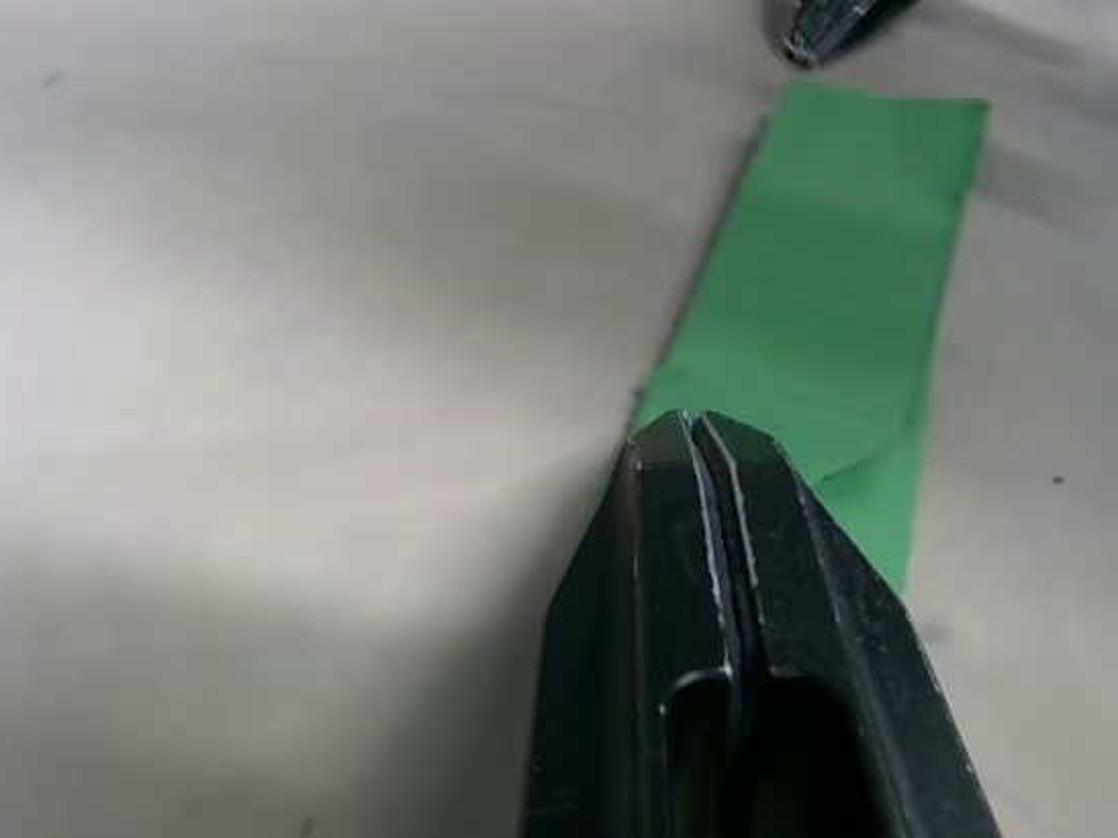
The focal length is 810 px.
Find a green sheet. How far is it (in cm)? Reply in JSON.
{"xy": [806, 332], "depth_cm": 11.5}
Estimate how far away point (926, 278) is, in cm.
12.4
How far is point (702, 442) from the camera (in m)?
0.080
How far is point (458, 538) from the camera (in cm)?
9.0
